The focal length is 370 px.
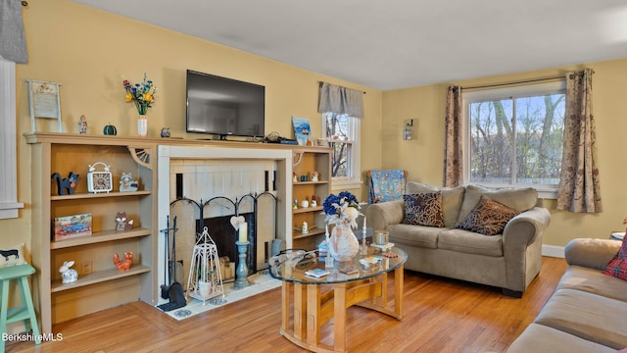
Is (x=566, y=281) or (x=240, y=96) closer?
(x=566, y=281)

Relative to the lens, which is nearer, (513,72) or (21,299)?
(21,299)

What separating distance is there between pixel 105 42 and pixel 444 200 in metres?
3.67

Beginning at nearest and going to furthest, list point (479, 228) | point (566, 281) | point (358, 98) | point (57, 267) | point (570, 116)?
1. point (566, 281)
2. point (57, 267)
3. point (479, 228)
4. point (570, 116)
5. point (358, 98)

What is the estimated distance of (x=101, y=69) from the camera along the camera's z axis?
2.99 metres

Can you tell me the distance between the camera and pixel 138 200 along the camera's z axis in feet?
10.5

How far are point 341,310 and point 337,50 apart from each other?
2.74m

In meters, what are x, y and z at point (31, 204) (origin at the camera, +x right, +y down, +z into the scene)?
(-2.02, 0.20, 2.67)

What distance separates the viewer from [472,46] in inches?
152

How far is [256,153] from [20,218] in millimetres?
1948

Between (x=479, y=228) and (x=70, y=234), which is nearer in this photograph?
(x=70, y=234)

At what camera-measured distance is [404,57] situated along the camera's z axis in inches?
168

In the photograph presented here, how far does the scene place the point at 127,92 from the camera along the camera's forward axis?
121 inches

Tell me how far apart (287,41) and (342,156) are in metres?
2.30

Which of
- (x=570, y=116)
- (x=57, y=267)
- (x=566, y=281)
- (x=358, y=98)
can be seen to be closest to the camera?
(x=566, y=281)

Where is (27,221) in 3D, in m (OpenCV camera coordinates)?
(-2.05, 0.32, 2.67)

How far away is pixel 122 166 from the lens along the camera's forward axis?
3.10m

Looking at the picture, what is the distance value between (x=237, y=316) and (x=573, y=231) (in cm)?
420

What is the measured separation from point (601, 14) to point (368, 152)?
136 inches

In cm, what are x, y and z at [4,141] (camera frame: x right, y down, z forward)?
(-211, -24, 254)

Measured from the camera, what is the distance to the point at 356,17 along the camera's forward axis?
308 centimetres

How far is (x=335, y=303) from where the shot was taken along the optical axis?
7.73 feet

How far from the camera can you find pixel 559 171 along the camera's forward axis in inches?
187
